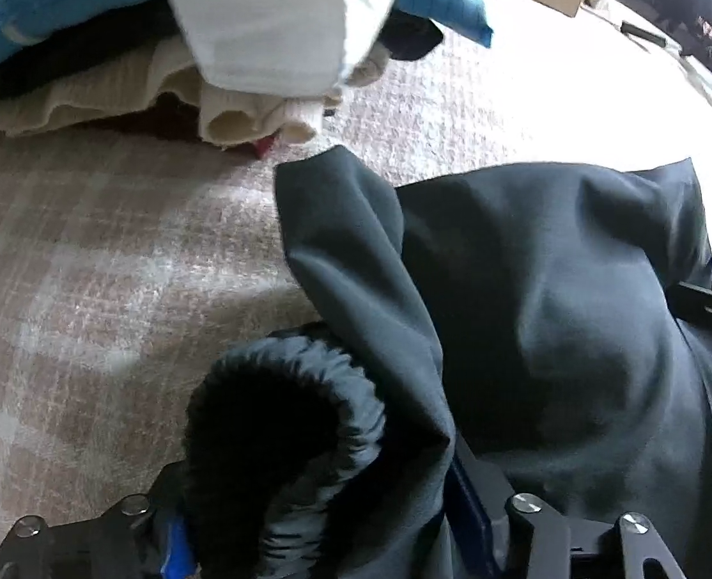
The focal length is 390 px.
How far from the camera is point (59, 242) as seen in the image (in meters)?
0.125

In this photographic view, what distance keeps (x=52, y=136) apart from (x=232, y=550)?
20.2 centimetres

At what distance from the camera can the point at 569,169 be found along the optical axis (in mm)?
144

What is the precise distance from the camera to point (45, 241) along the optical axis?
0.124 metres

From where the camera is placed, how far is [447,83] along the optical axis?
182 millimetres

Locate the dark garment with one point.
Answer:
[562, 338]

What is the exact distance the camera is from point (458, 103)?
17.6 cm

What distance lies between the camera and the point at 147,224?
13.2 centimetres

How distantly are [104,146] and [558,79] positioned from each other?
272mm

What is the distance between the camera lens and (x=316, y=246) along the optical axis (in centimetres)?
9.4

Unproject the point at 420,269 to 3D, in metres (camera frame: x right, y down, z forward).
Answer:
(0.022, -0.007, 0.131)

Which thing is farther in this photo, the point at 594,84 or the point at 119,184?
the point at 594,84

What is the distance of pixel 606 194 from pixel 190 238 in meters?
0.170

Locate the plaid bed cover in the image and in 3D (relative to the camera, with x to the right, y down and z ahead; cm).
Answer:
(51, 285), at (-11.6, -0.4, 11.8)

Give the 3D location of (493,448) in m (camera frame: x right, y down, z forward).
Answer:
(0.046, 0.051, 0.116)

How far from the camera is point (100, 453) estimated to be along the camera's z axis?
0.099 m

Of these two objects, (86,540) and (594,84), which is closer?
(86,540)

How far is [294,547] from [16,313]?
0.134m
